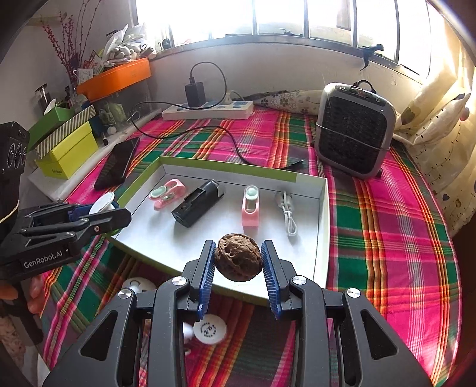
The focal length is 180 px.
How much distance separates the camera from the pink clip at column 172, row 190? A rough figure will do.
9 inches.
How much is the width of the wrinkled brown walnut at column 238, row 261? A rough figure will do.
Roughly 1 inch.
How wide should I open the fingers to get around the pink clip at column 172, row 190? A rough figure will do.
Just about 1 inch.
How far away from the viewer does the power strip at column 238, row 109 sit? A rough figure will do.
Close to 16 inches.
